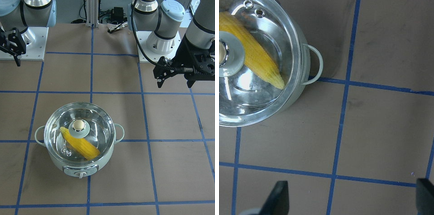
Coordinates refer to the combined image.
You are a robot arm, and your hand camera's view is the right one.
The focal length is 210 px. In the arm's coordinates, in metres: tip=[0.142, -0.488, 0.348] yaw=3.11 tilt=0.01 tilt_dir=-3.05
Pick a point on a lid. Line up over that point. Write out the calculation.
Lid: at (248, 92)
Spot straight below the gripper: (338, 117)
Gap right in the image ≈ -0.181 m
Gap up in the image ≈ 0.064 m
Image right, in the arm's axes = (cos(yaw), sin(yaw)) = (cos(3.11), sin(3.11)) = (-1.000, 0.032)
Image up, in the arm's axes = (-sin(yaw), cos(yaw)) = (-0.032, -1.000)
Move = gap right * image right + gap up * image up = -0.181 * (-1.000, 0.032) + 0.064 * (-0.032, -1.000) = (0.179, -0.070) m
Target = tip + move = (0.142, -0.488) + (0.179, -0.070) = (0.321, -0.558) m
Length of the move = sqrt(0.179^2 + (-0.070)^2) = 0.192 m
Lined up already (within 0.02 m)? 0.192 >= 0.02, so no
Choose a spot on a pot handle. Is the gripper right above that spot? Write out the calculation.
Pot handle: at (321, 64)
Spot straight below the gripper: (338, 117)
Gap right in the image ≈ -0.033 m
Gap up in the image ≈ 0.114 m
Image right, in the arm's axes = (cos(yaw), sin(yaw)) = (cos(3.11), sin(3.11)) = (-1.000, 0.032)
Image up, in the arm's axes = (-sin(yaw), cos(yaw)) = (-0.032, -1.000)
Move = gap right * image right + gap up * image up = -0.033 * (-1.000, 0.032) + 0.114 * (-0.032, -1.000) = (0.029, -0.115) m
Target = tip + move = (0.142, -0.488) + (0.029, -0.115) = (0.171, -0.603) m
Length of the move = sqrt(0.029^2 + (-0.115)^2) = 0.119 m
Lined up (within 0.02 m)? 0.119 >= 0.02, so no
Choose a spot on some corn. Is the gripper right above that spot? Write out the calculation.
Corn: at (257, 59)
Spot straight below the gripper: (338, 117)
Gap right in the image ≈ -0.154 m
Gap up in the image ≈ 0.127 m
Image right, in the arm's axes = (cos(yaw), sin(yaw)) = (cos(3.11), sin(3.11)) = (-1.000, 0.032)
Image up, in the arm's axes = (-sin(yaw), cos(yaw)) = (-0.032, -1.000)
Move = gap right * image right + gap up * image up = -0.154 * (-1.000, 0.032) + 0.127 * (-0.032, -1.000) = (0.150, -0.132) m
Target = tip + move = (0.142, -0.488) + (0.150, -0.132) = (0.292, -0.620) m
Length of the move = sqrt(0.150^2 + (-0.132)^2) = 0.200 m
Lined up (within 0.02 m)? 0.200 >= 0.02, so no
